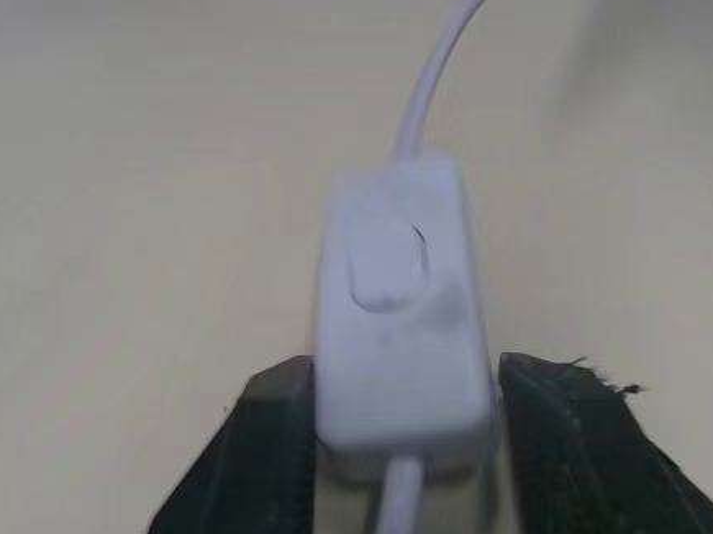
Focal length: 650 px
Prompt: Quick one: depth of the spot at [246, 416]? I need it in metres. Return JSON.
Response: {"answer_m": 0.083}

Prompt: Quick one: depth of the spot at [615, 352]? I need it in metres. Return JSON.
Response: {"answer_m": 0.100}

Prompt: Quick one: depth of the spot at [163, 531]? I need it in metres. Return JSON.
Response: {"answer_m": 0.067}

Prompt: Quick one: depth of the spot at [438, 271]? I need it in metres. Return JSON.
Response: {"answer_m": 0.101}

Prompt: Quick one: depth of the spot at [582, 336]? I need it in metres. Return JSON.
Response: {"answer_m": 0.101}

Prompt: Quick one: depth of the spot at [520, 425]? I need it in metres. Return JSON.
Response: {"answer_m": 0.092}

